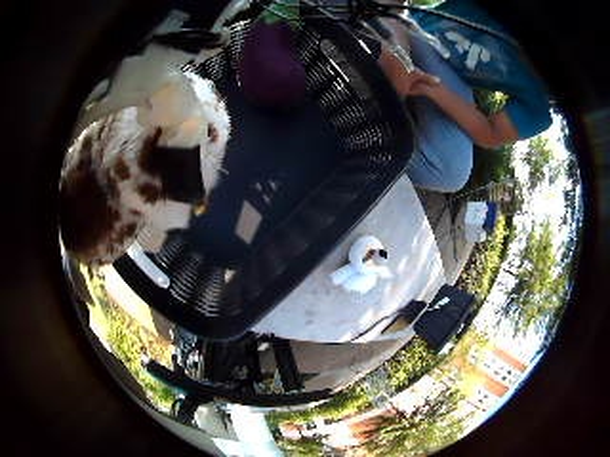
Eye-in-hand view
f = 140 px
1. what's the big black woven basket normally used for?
it's normally used for holding or carrying things.
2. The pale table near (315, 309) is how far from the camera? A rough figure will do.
Roughly 34 centimetres.
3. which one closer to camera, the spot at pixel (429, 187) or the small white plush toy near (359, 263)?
The small white plush toy near (359, 263).
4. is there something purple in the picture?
yes, there's a purple eggplant-shaped thing near the top.
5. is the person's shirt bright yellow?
no, the shirt is a dark teal blue.
